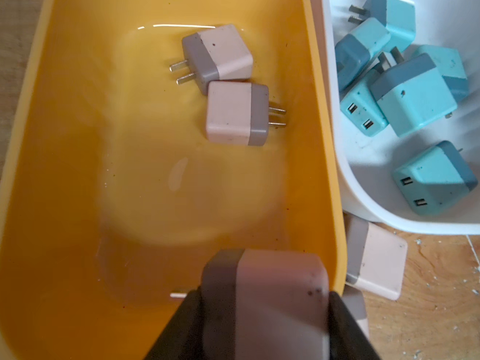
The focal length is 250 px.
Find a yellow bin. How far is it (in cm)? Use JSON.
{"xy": [123, 200], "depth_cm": 17.8}
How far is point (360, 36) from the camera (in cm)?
19.4
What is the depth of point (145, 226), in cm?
17.6
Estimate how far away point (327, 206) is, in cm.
13.4
